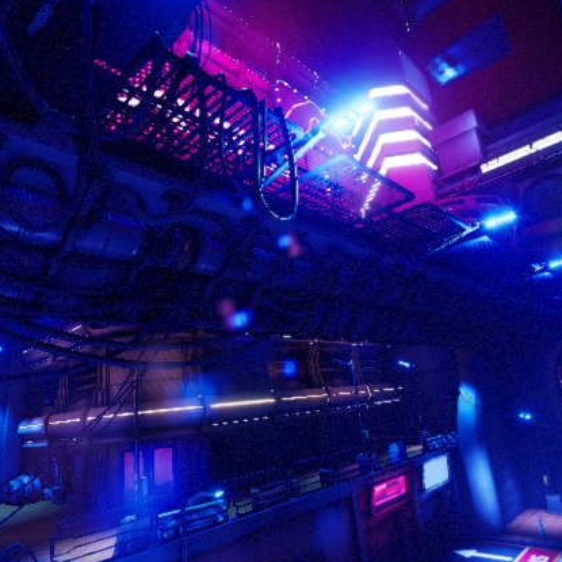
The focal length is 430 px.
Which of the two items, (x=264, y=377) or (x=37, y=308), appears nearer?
(x=37, y=308)

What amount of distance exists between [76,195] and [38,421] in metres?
25.8

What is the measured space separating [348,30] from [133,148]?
181ft

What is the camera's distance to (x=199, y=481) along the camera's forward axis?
2079cm

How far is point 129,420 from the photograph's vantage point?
19.7 m

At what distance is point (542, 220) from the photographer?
3380 centimetres

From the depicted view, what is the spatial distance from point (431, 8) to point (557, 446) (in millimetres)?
47574

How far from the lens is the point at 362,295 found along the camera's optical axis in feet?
45.9

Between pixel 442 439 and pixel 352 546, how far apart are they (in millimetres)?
12612

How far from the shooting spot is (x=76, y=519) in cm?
1127

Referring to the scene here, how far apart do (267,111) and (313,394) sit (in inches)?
910

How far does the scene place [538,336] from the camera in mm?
31105

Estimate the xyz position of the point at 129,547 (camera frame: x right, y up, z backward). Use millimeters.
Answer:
(-4494, -7854, -12731)

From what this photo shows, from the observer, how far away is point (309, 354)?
29339 mm

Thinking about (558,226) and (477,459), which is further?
(558,226)

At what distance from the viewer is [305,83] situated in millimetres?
38755

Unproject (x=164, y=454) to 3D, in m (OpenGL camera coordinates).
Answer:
(-5.68, -8.38, -20.91)

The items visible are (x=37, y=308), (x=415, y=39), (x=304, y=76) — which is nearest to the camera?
(x=37, y=308)

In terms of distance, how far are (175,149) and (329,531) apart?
17.1 metres

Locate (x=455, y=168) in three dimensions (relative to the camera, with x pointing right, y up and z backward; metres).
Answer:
(15.28, 9.91, -38.56)

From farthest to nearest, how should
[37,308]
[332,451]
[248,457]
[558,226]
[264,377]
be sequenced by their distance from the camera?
[558,226], [332,451], [264,377], [248,457], [37,308]

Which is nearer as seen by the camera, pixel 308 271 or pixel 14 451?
pixel 308 271

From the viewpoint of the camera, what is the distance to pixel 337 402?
29.1 m
